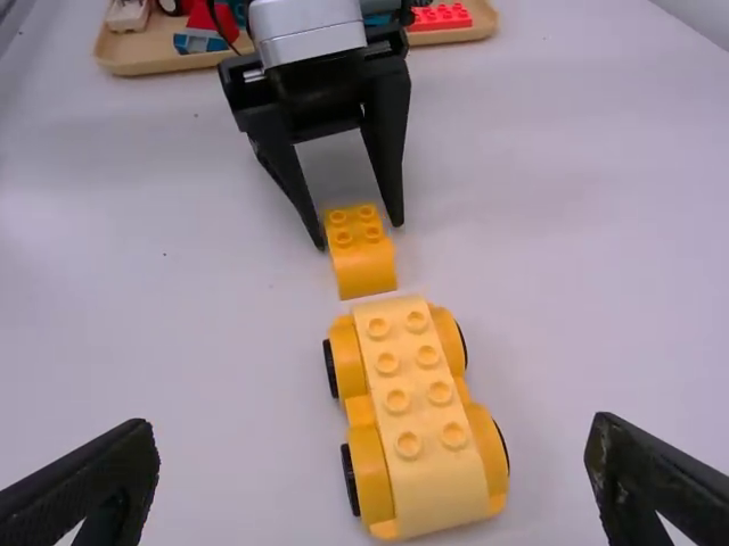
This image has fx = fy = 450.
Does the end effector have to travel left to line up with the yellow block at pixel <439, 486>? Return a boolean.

false

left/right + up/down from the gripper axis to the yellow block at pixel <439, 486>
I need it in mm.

24 mm to the right, 55 mm down

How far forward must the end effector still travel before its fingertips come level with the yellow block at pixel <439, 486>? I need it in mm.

33 mm

